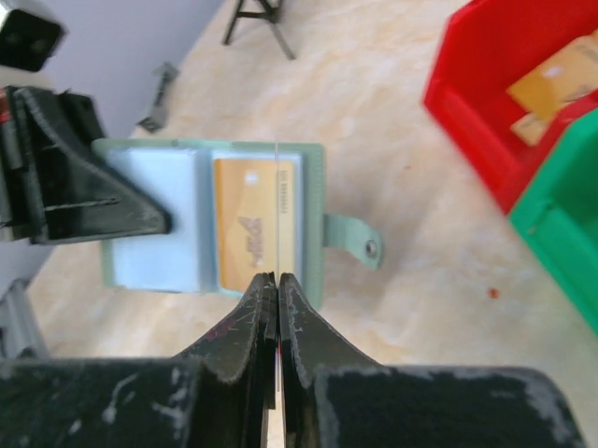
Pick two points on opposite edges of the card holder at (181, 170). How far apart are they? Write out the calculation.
Physical span ≈ 9.5 cm
Opposite edges: (234, 294), (239, 142)
Apparent span = √((239 - 234)² + (294 - 142)²) = 152 px
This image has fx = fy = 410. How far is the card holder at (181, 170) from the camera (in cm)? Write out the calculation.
Distance = focal length × physical span / apparent span = 410 × 9.5 / 152 = 25.6 cm
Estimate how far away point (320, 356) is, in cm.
7.6
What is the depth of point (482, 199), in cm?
27.3
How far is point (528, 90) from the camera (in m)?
0.278
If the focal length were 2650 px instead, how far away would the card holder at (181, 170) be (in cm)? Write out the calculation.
Distance = focal length × physical span / apparent span = 2650 × 9.5 / 152 = 165.6 cm
